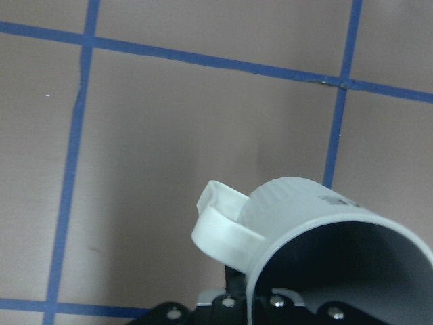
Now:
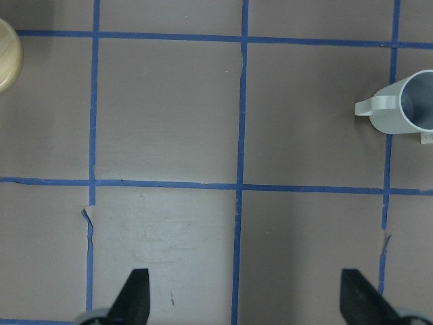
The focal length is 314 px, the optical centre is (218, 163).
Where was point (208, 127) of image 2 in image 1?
[2, 194]
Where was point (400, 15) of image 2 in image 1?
[356, 36]
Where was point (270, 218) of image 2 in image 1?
out of view
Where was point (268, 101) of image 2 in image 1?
[120, 156]
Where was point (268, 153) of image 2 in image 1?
[113, 248]
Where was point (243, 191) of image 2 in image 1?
[61, 314]
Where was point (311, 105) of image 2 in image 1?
[196, 170]
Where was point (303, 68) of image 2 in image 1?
[188, 105]
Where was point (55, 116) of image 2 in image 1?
out of view
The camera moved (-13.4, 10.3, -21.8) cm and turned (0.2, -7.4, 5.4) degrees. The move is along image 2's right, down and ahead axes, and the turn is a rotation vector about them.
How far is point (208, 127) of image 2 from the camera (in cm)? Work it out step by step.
Same point in image 1: (2, 194)
Lens distortion: small
Corrected for the turn = (2, 194) rotated by (-0.2, 7.4, -5.4) degrees = (61, 210)
Disparity in x = 61 − 208 = -147 px
Pixels from centre = 61 − 218 = -157 px
Depth = (focal length × move right − pixels from centre × move ahead) ÷ disparity = (314 × (-13.4) − (-157) × (-21.8)) ÷ (-147) = (-4207.6 − 3422.6) ÷ (-147) = -7630.2 ÷ (-147) = 51.9 cm
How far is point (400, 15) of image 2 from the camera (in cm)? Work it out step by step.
Same point in image 1: (356, 36)
Lens distortion: small
Corrected for the turn = (356, 36) rotated by (-0.2, 7.4, -5.4) degrees = (393, 14)
Disparity in x = 393 − 400 = -7 px, too small to triangulate
Depth ≈ 50.9 cm
